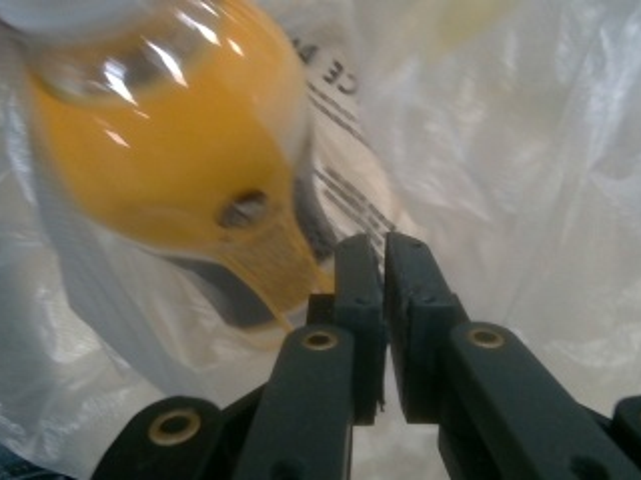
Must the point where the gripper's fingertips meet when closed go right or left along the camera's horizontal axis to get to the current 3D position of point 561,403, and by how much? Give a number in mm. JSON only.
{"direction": "right", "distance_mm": 18}

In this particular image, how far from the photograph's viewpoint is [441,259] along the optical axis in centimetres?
19.7

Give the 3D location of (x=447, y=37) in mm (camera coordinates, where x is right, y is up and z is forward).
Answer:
(74, 118, 249)

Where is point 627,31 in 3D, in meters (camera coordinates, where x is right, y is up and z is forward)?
(0.169, 0.115, 0.231)

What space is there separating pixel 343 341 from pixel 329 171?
0.166m

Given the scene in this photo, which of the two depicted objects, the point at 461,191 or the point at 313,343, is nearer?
the point at 313,343

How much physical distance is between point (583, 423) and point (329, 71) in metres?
0.237

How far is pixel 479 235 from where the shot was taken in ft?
0.652

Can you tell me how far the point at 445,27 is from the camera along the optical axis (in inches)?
9.88

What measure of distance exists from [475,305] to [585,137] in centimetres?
10.9

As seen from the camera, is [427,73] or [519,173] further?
[427,73]

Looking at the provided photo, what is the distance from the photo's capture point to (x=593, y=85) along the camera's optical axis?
225mm

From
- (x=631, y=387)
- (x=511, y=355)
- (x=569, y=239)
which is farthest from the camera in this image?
(x=569, y=239)

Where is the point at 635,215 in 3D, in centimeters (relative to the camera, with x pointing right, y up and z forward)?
(14.5, 1.2, 19.3)

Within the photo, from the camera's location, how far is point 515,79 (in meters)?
0.232

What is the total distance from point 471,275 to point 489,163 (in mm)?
62

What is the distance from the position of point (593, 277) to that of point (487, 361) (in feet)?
0.506

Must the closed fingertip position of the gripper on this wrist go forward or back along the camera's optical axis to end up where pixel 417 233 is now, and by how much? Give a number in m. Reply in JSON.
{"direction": "forward", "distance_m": 0.094}

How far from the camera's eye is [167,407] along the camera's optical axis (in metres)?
0.061

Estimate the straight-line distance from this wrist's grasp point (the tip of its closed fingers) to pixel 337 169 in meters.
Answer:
0.123

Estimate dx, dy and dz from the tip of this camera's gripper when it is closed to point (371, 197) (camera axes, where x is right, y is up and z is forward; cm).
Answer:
(1.2, 2.8, 10.5)

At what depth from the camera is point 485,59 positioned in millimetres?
240

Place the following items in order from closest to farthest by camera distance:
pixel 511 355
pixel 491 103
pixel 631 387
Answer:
pixel 511 355
pixel 631 387
pixel 491 103

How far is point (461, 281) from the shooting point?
191 mm

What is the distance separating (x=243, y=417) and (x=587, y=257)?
18.2 centimetres

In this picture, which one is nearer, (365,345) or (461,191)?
(365,345)

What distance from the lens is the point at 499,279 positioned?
18.8 cm
